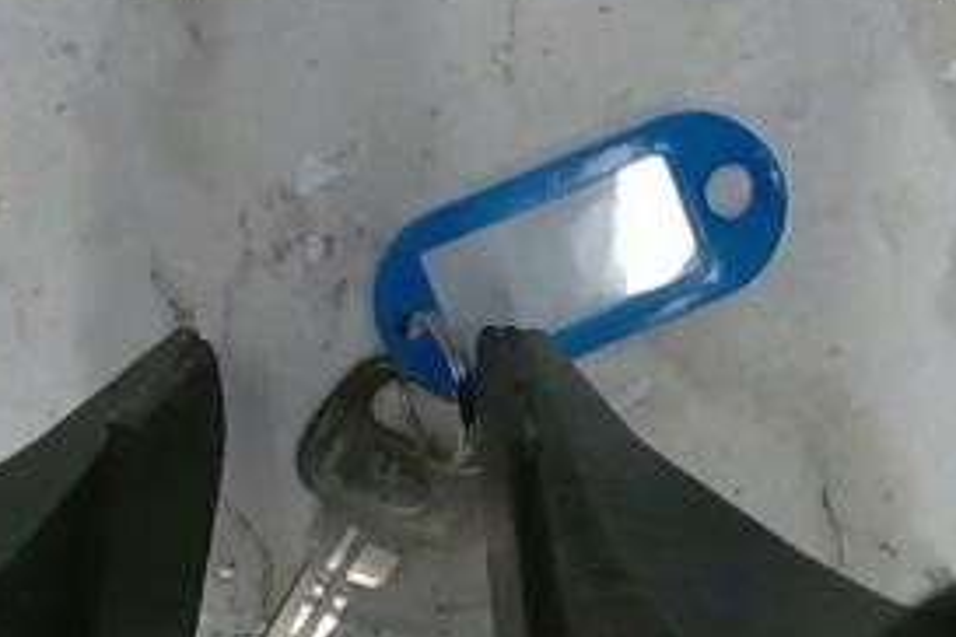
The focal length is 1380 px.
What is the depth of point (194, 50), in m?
0.153
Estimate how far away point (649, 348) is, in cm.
16.0
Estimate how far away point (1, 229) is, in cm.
15.5
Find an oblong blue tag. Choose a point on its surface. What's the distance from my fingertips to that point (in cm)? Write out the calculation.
Where the fingertips would meet: pixel (349, 361), depth ≈ 14.9 cm
Oblong blue tag: pixel (656, 222), depth ≈ 15.7 cm
Forward = object depth - fingertip depth = 15.7 - 14.9 = 0.8 cm
Right of the fingertips ≈ 3.5 cm
Down from the fingertips ≈ -1.5 cm
Total distance = √(forward² + right² + down²) = √(0.8² + 3.5² + (-1.5)²) = 3.9 cm
